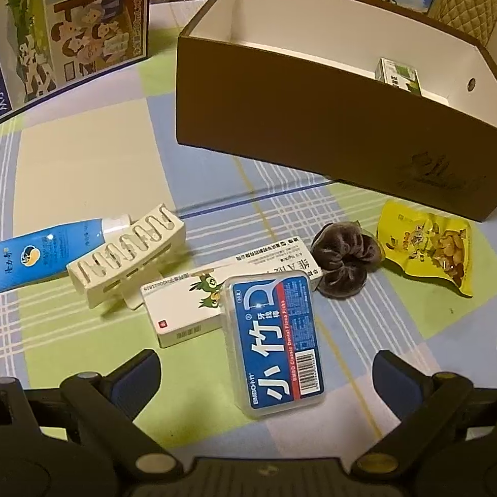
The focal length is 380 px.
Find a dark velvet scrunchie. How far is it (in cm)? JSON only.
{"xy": [345, 258], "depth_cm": 29.1}
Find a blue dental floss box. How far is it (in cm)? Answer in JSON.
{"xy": [279, 341], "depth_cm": 22.4}
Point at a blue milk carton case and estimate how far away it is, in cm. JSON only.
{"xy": [3, 32], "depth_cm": 25.2}
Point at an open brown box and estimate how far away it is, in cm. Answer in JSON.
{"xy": [327, 128], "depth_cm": 31.2}
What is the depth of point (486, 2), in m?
0.662
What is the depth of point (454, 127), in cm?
28.2
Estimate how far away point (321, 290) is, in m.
0.292
